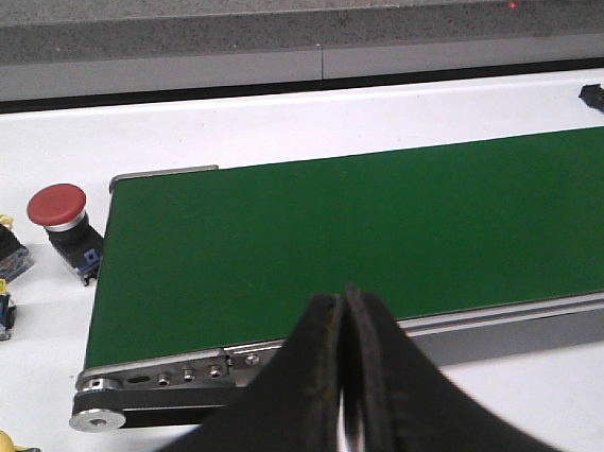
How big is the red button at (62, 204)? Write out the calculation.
Actual size ≈ 3.7 cm
Edge pixels: (28, 204), (84, 204)
Apparent size = 84 - 28 = 56 px
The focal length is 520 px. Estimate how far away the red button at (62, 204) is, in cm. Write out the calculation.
Depth = focal length · actual size / apparent size = 520 · 3.7 / 56 = 34.4 cm
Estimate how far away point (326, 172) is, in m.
0.396
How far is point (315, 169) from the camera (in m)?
0.399
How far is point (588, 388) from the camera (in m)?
0.354
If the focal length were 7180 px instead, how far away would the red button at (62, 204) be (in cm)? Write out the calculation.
Depth = focal length · actual size / apparent size = 7180 · 3.7 / 56 = 474.4 cm
